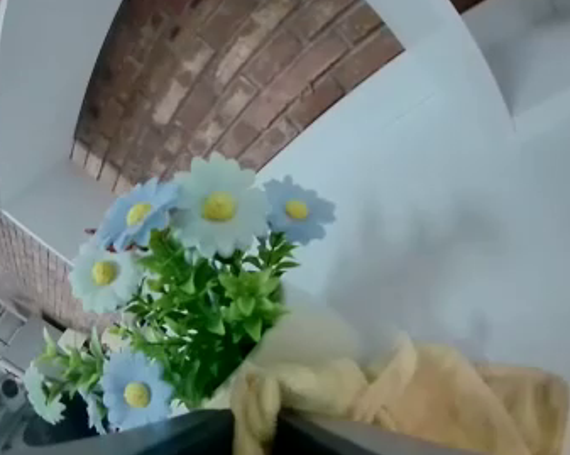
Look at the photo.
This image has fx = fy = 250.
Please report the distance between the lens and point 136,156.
The scene depth at point 136,156 is 64.9 centimetres.

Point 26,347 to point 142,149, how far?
The segment joining point 26,347 and point 142,149 has a length of 237.6 centimetres.

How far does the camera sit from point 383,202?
The estimated depth of point 383,202 from the camera is 30.2 centimetres.

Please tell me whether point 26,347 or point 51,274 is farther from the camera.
Of point 26,347 and point 51,274, the more remote from the camera is point 26,347.

